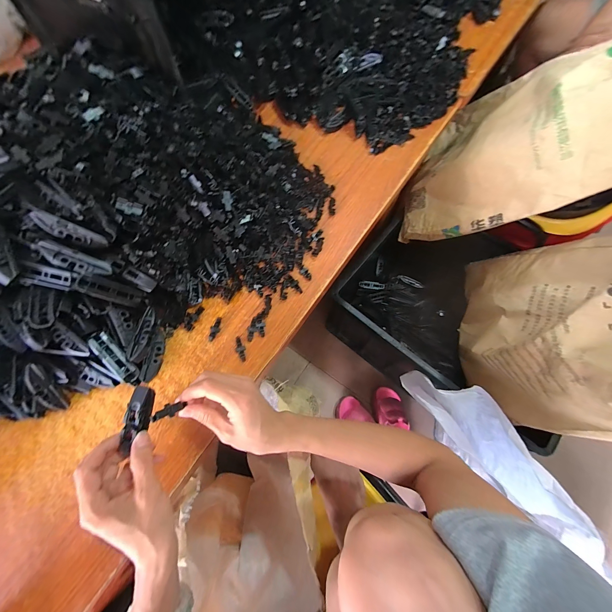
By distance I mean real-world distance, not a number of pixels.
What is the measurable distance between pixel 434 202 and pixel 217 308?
0.626 m

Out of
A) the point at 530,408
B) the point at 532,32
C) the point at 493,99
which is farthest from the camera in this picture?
the point at 532,32

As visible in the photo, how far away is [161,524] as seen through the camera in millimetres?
257

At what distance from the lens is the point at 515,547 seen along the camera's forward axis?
177mm

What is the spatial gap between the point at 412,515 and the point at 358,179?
0.476 m

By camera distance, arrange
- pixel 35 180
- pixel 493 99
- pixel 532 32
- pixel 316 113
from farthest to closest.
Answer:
pixel 532 32 > pixel 493 99 > pixel 316 113 > pixel 35 180

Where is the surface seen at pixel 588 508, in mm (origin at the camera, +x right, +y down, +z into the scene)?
(943, 674, 927)

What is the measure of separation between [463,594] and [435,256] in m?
0.785

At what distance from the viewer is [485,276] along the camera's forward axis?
70.8 centimetres

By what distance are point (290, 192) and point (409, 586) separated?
0.473 metres

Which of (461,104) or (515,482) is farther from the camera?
(515,482)

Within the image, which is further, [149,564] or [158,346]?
[158,346]

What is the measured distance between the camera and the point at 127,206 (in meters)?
0.326

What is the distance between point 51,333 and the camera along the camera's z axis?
1.097ft

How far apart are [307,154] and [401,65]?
266 mm

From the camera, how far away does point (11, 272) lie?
11.84 inches

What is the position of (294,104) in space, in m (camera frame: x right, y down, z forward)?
(-0.022, -0.384, 0.529)

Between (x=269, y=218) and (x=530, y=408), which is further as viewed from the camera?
(x=530, y=408)

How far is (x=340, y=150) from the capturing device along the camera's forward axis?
51.6 cm

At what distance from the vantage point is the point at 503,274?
0.668 m

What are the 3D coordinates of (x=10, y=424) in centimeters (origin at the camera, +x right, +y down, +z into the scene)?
(-37.8, 15.1, 35.5)

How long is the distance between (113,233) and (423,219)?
27.45 inches

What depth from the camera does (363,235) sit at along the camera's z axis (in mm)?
456
